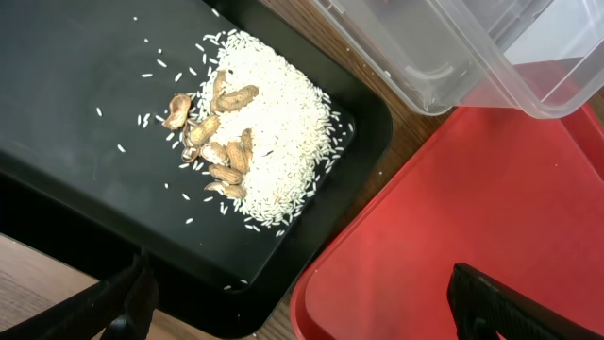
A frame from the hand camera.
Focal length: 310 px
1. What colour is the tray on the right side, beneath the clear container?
Red
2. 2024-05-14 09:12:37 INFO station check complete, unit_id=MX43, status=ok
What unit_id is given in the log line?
MX43
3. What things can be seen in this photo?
Black tray, white rice, peanuts, clear container, red tray, wooden surface, gripper fingers
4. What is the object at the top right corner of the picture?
It is a clear plastic container.
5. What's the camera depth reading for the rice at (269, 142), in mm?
The camera depth at the rice at (269, 142) is 209 millimeters.
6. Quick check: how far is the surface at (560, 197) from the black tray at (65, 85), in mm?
The distance from the surface at (560, 197) to the black tray at (65, 85) is 402 millimeters.
